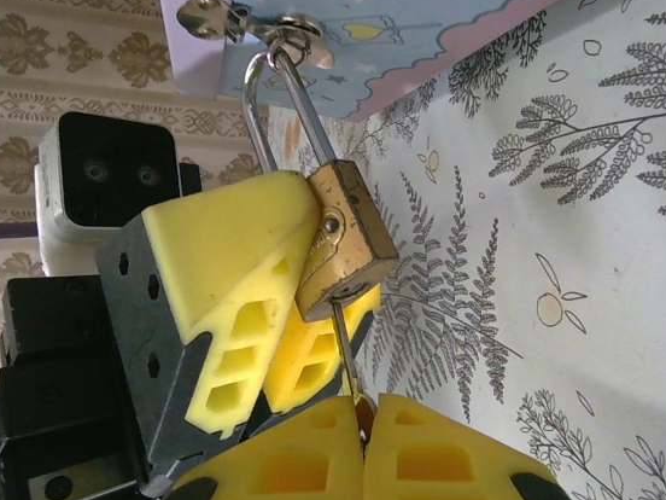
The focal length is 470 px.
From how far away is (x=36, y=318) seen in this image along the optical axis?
0.13m

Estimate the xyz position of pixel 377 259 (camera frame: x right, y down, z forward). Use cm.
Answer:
(0.9, 0.2, 9.6)

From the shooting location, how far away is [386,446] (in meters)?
0.07

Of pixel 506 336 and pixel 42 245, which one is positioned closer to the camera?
pixel 506 336

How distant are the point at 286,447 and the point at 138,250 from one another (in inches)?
2.50

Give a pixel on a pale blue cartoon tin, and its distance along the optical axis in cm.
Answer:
(426, 13), 10.6 cm

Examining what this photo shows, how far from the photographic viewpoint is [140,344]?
0.11 metres

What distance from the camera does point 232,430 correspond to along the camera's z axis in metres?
0.12

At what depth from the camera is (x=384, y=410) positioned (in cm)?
8.3

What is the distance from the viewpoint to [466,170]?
14.3 centimetres

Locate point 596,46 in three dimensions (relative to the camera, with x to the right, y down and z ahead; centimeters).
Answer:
(5.5, -4.2, 9.4)

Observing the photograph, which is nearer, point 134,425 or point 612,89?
point 612,89

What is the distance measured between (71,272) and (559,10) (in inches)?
6.63

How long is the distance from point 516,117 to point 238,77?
85mm

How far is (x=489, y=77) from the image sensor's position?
131 mm

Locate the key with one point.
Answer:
(344, 346)

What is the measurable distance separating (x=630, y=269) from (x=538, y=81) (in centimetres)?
5.2

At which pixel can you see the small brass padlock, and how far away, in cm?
[348, 237], 9.9 cm

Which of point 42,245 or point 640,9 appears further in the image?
point 42,245

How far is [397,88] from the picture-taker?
15.2 cm
